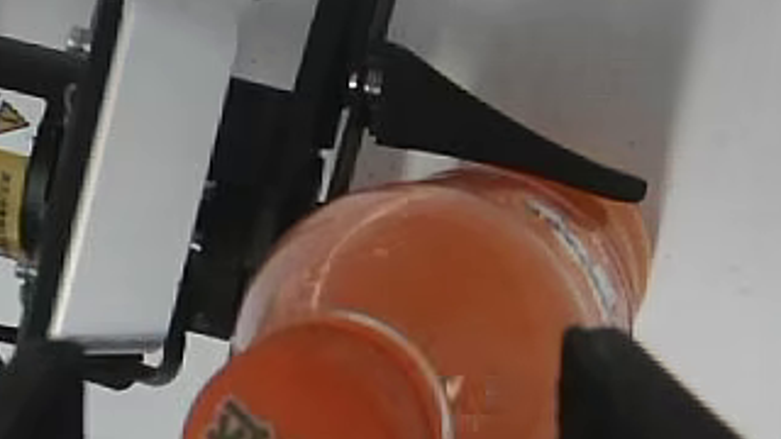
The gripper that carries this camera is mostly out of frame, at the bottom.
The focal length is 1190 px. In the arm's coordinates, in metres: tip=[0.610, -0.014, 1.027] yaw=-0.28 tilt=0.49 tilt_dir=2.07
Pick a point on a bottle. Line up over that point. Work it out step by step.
Bottle: at (381, 408)
Where the gripper would land: (524, 261)
Offset right in the image: about -0.010 m
Offset up in the image: about -0.012 m
Image right, in the arm's axes = (cos(yaw), sin(yaw)) = (cos(-0.28), sin(-0.28)) = (0.961, -0.276)
Image up, in the arm's axes = (-sin(yaw), cos(yaw)) = (0.276, 0.961)
Move = offset right * image right + offset up * image up = -0.010 * (0.961, -0.276) + (-0.012) * (0.276, 0.961) = (-0.013, -0.009) m
Target = tip + move = (0.610, -0.014) + (-0.013, -0.009) = (0.597, -0.023) m
Distance to move = sqrt((-0.013)^2 + (-0.009)^2) = 0.016 m
Lined up before moving (within 0.02 m)? 0.016 < 0.02, so yes
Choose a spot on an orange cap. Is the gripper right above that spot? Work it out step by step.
Orange cap: at (316, 432)
Where the gripper would land: (524, 261)
Offset right in the image: about -0.017 m
Offset up in the image: about -0.015 m
Image right, in the arm's axes = (cos(yaw), sin(yaw)) = (cos(-0.28), sin(-0.28)) = (0.961, -0.276)
Image up, in the arm's axes = (-sin(yaw), cos(yaw)) = (0.276, 0.961)
Move = offset right * image right + offset up * image up = -0.017 * (0.961, -0.276) + (-0.015) * (0.276, 0.961) = (-0.020, -0.010) m
Target = tip + move = (0.610, -0.014) + (-0.020, -0.010) = (0.590, -0.024) m
Distance to move = sqrt((-0.020)^2 + (-0.010)^2) = 0.022 m
Lined up (within 0.02 m)? 0.022 >= 0.02, so no
